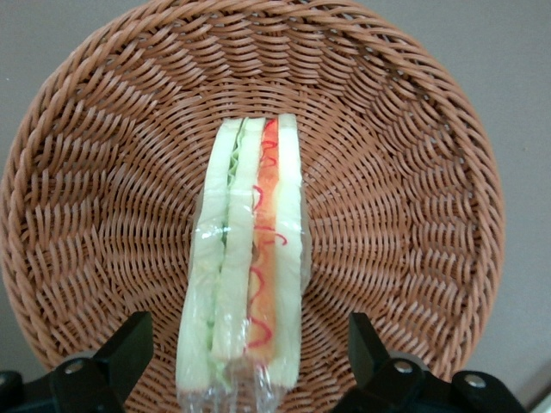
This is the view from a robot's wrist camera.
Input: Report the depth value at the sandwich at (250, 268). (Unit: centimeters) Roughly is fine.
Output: I'd estimate 14 cm.
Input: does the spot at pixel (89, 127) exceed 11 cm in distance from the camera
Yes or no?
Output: Yes
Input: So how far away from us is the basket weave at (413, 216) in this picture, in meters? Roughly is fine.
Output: Roughly 0.23 m.
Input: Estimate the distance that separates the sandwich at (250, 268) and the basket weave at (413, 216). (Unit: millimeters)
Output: roughly 142 mm
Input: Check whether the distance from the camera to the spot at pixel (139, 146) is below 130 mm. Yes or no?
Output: No
